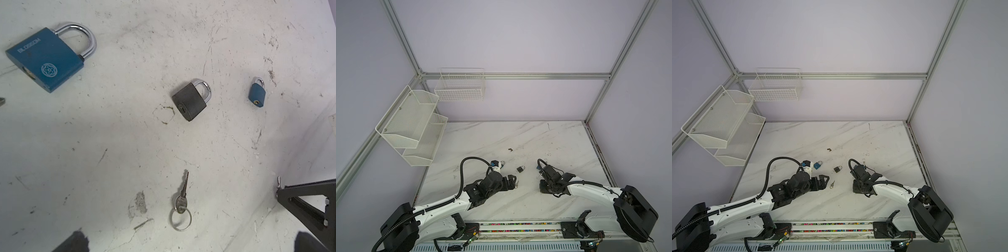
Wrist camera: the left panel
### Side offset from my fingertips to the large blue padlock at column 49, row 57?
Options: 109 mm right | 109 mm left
109 mm left

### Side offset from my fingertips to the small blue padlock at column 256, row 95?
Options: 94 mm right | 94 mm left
94 mm right

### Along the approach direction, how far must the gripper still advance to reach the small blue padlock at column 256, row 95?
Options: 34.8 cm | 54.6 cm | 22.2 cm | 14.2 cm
22.2 cm

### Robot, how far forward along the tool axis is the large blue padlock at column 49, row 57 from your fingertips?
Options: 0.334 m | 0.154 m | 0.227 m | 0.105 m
0.105 m

